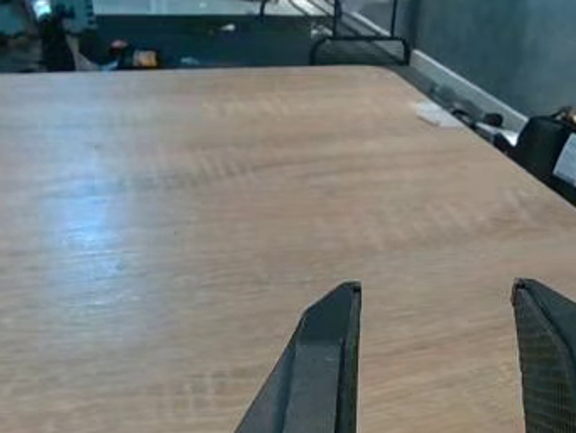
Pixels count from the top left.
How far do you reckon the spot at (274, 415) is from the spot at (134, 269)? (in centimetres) 26 centimetres
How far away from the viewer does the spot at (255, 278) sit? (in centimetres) 33 centimetres
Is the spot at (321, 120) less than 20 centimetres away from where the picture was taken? No
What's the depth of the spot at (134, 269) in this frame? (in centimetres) 33 centimetres
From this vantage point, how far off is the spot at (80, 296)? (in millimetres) 310 millimetres
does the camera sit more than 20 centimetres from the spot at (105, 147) Yes
